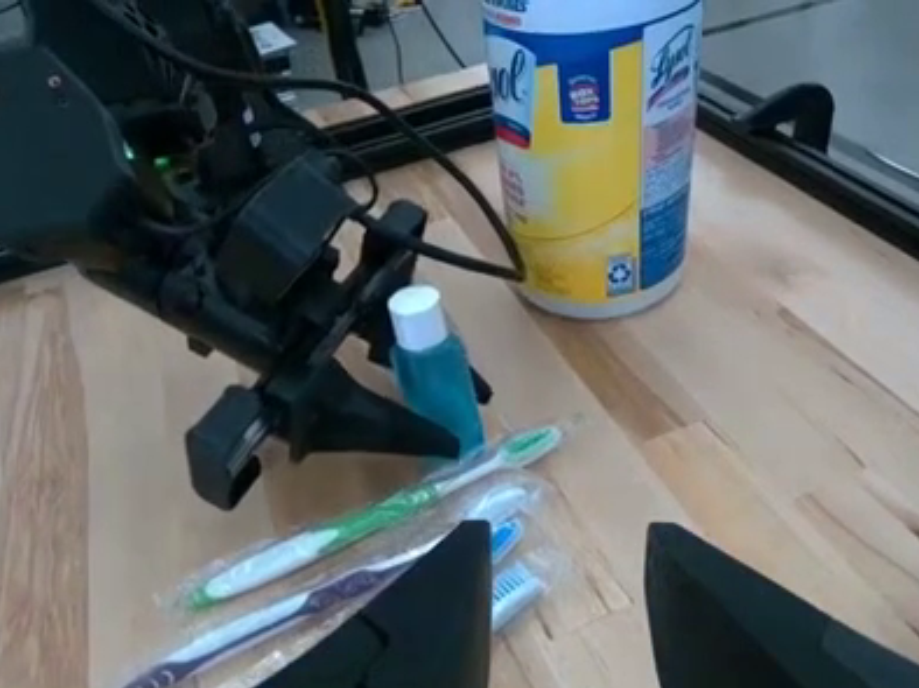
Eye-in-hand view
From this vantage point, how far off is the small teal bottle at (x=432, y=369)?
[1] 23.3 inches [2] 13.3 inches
2
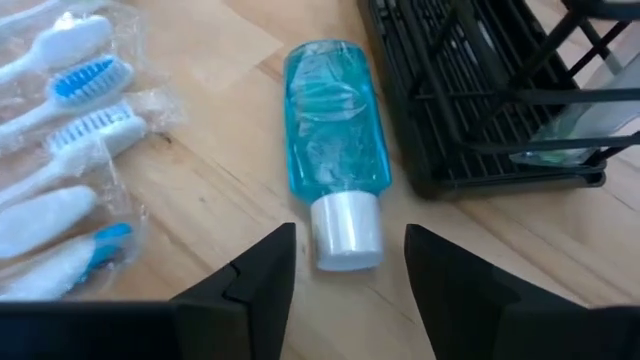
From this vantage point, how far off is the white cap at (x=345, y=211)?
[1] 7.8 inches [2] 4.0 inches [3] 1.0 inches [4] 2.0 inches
2
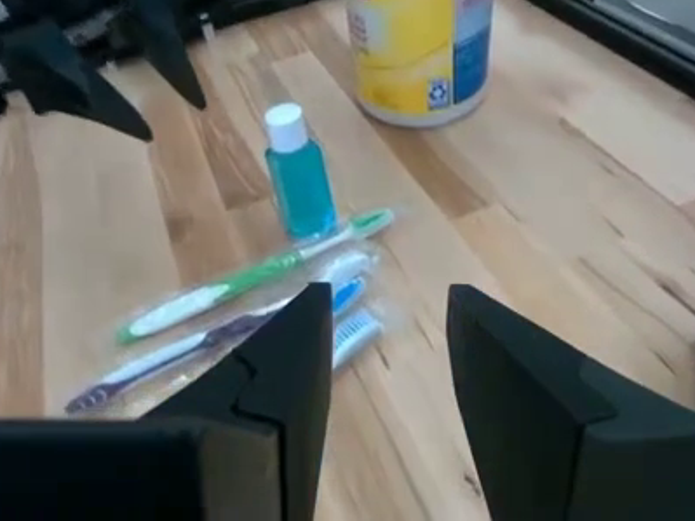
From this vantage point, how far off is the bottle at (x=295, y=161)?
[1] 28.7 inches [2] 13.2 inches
2
